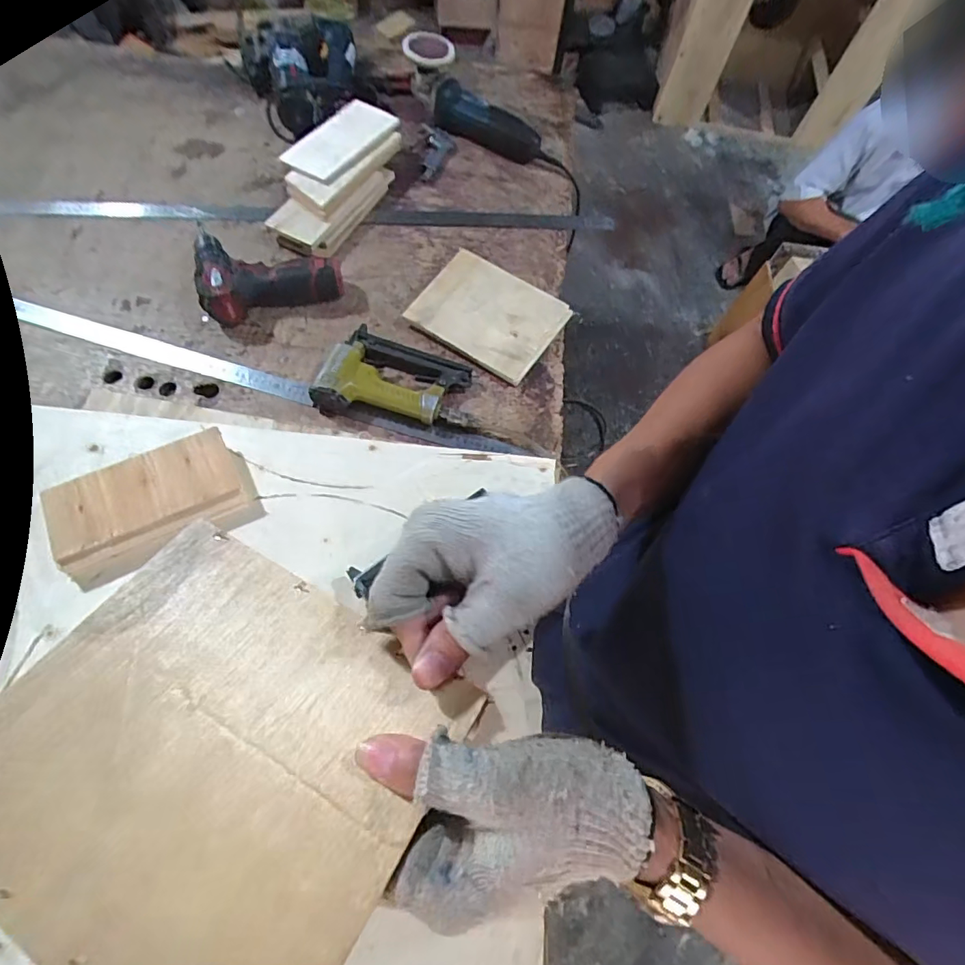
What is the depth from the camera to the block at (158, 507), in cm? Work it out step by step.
Edges: (49, 547), (248, 468)
True size parallel to the image plane ≈ 25.3 cm
Size in pixels = √((248 - 49)² + (547 - 468)²) = 214 px
Focal length ≈ 510 px
Depth = focal length × true size / size in pixels = 510 × 25.3 / 214 = 60.3 cm
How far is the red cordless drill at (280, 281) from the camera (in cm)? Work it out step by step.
Edges: (193, 255), (343, 293)
True size parallel to the image plane ≈ 24.0 cm
Size in pixels = √((343 - 193)² + (293 - 255)²) = 155 px
Depth = focal length × true size / size in pixels = 510 × 24.0 / 155 = 79.0 cm
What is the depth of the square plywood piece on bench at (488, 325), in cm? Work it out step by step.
Edges: (431, 280), (547, 348)
True size parallel to the image plane ≈ 21.0 cm
Size in pixels = √((547 - 431)² + (348 - 280)²) = 134 px
Depth = focal length × true size / size in pixels = 510 × 21.0 / 134 = 79.9 cm
